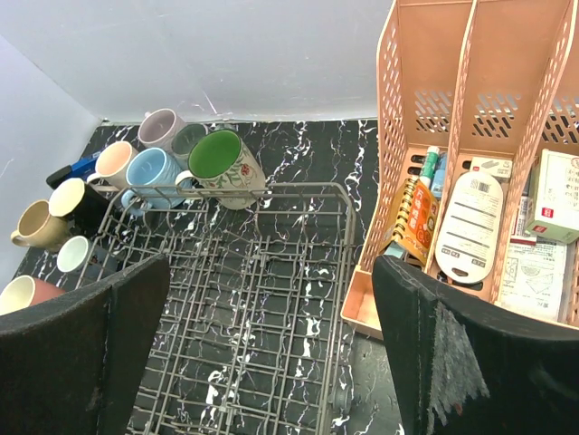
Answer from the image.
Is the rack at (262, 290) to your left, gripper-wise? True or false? True.
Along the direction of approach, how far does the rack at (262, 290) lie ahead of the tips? Approx. 7.9in.
